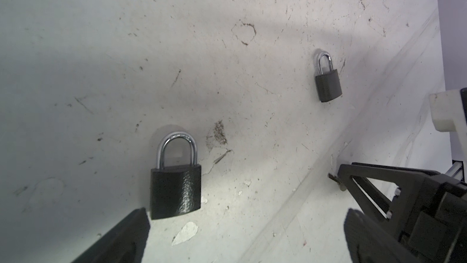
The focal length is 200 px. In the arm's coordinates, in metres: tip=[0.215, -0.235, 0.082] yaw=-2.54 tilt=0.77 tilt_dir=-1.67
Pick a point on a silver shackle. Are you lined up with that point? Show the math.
Silver shackle: at (177, 134)
Where the gripper would land if lowered vertically: (204, 192)
Error right in the image ≈ -0.018 m
Error up in the image ≈ 0.038 m
Image right, in the arm's axes = (cos(yaw), sin(yaw)) = (cos(-2.54), sin(-2.54)) = (-0.824, -0.566)
Image up, in the arm's axes = (-sin(yaw), cos(yaw)) = (0.566, -0.824)
Move = error right × image right + error up × image up = -0.018 × (-0.824, -0.566) + 0.038 × (0.566, -0.824) = (0.036, -0.021) m
Goal = tip + move = (0.215, -0.235) + (0.036, -0.021) = (0.251, -0.256) m
Length of the move = √(0.036² + (-0.021)²) = 0.042 m
Lined up (within 0.02 m)? 0.042 ≥ 0.02, so no
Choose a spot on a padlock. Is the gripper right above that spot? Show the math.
Padlock: at (175, 181)
Where the gripper would land if lowered vertically: (204, 192)
Error right in the image ≈ -0.020 m
Error up in the image ≈ 0.010 m
Image right, in the arm's axes = (cos(yaw), sin(yaw)) = (cos(-2.54), sin(-2.54)) = (-0.824, -0.566)
Image up, in the arm's axes = (-sin(yaw), cos(yaw)) = (0.566, -0.824)
Move = error right × image right + error up × image up = -0.020 × (-0.824, -0.566) + 0.010 × (0.566, -0.824) = (0.022, 0.003) m
Goal = tip + move = (0.215, -0.235) + (0.022, 0.003) = (0.237, -0.232) m
Length of the move = √(0.022² + 0.003²) = 0.022 m
Lined up (within 0.02 m)? 0.022 ≥ 0.02, so no
